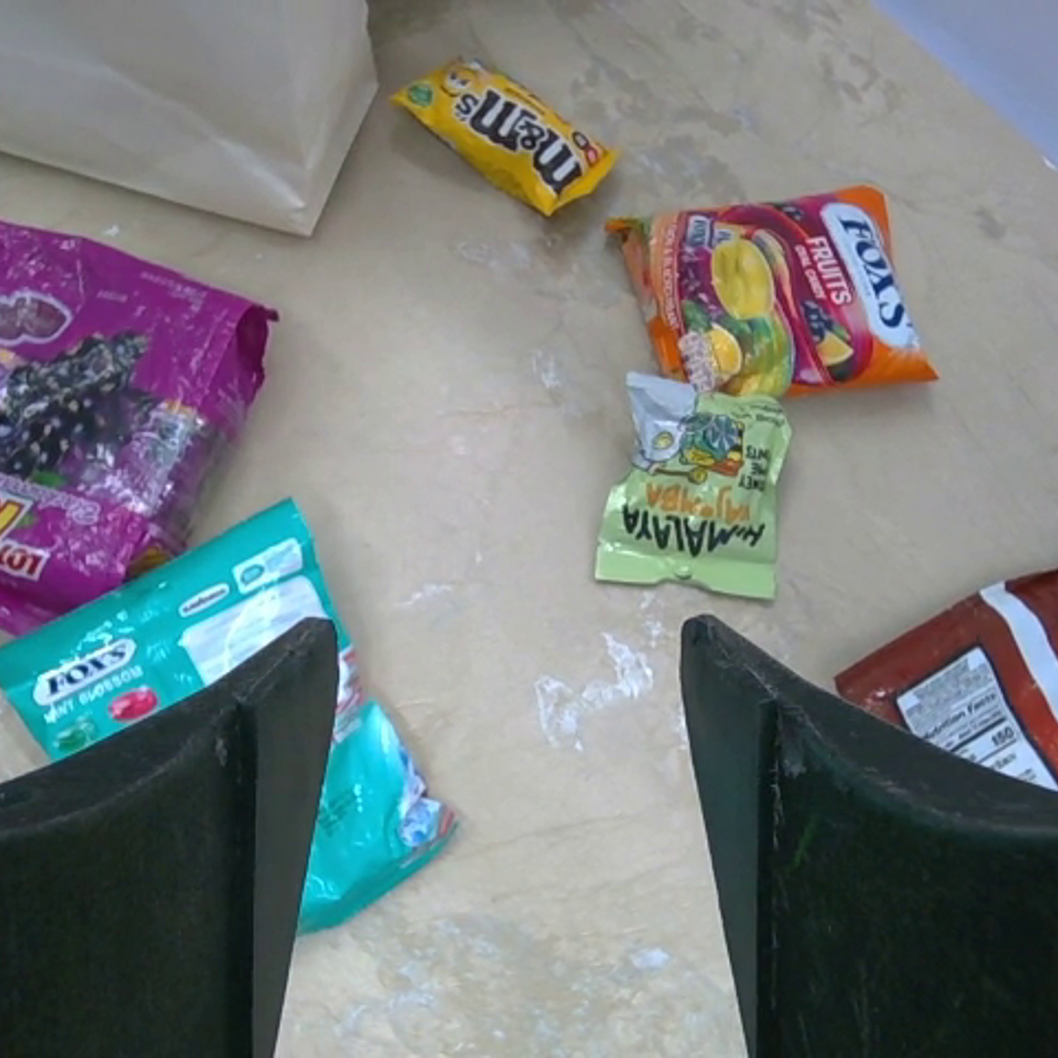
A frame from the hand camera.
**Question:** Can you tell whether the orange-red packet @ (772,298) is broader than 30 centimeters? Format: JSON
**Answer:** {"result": false}

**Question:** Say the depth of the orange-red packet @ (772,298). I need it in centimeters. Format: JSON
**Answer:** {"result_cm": 43.4}

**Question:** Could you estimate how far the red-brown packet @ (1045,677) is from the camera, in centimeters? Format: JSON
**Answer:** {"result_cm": 40.5}

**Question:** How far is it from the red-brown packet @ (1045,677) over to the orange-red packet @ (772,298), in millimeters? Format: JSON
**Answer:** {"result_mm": 224}

